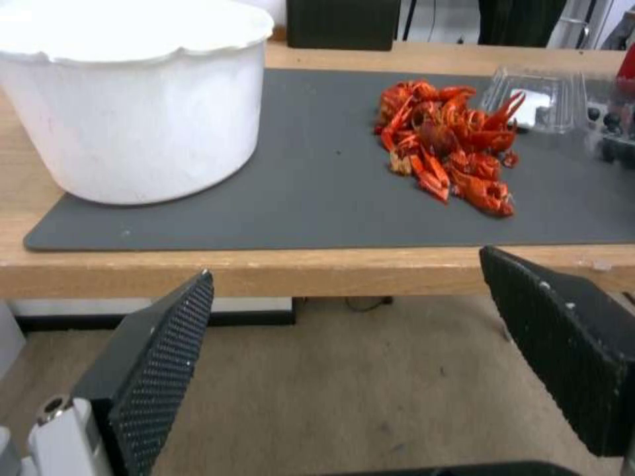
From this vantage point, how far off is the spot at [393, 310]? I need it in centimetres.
117.7 cm
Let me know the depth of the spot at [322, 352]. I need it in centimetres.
100.8 cm
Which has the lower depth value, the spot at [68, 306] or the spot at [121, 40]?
the spot at [121, 40]
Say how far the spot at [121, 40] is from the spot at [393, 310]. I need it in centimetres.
103.0 cm
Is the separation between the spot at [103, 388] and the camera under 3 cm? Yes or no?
no
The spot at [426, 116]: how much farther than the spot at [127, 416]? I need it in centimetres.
28.8 cm
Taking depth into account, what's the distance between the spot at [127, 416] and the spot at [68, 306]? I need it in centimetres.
128.2 cm
